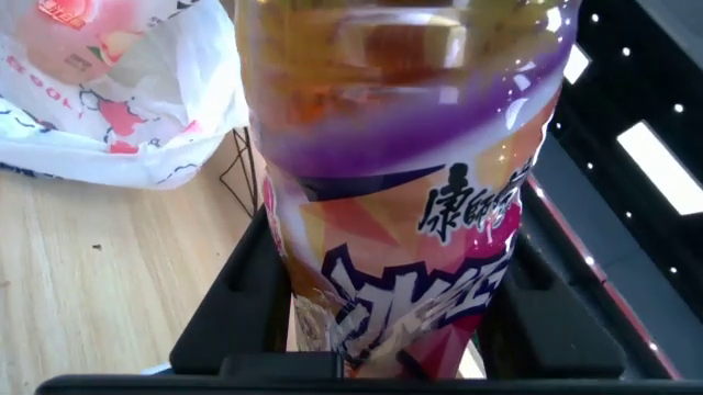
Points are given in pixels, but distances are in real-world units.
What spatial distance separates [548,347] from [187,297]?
317 millimetres

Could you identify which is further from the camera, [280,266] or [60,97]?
[60,97]

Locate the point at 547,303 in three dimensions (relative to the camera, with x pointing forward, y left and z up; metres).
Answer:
(0.078, -0.042, -0.023)

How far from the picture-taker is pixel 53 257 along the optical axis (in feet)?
0.769

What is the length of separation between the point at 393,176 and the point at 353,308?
1.31 inches

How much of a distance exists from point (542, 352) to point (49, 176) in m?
0.323

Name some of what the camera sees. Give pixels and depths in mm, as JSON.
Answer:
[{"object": "label", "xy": [441, 273], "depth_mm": 74}]

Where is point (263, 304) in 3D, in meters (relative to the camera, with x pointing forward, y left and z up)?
(0.078, 0.019, -0.023)

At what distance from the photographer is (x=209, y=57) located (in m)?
0.380

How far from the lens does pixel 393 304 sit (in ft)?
0.252

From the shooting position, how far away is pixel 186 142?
31.1cm

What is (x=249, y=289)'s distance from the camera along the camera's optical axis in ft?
0.271

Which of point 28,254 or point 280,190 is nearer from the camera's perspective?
point 280,190

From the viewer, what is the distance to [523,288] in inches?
3.30

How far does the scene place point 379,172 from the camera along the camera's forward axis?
6.2 centimetres

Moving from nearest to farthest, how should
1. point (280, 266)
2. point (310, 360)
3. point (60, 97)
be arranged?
point (310, 360), point (280, 266), point (60, 97)

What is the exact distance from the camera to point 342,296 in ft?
0.257

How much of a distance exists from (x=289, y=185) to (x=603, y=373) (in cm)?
6.6
